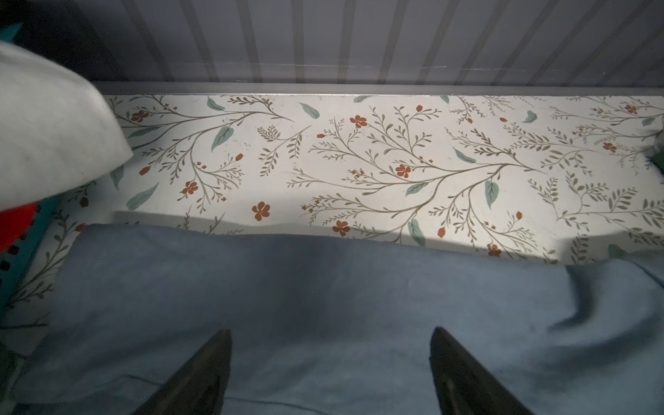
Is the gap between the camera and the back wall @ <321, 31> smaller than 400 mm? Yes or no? Yes.
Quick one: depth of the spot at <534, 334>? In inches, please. 7.1 in.
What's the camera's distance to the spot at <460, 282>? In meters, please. 0.187 m.
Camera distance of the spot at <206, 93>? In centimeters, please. 28.7 cm.
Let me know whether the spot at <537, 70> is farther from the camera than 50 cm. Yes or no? No.
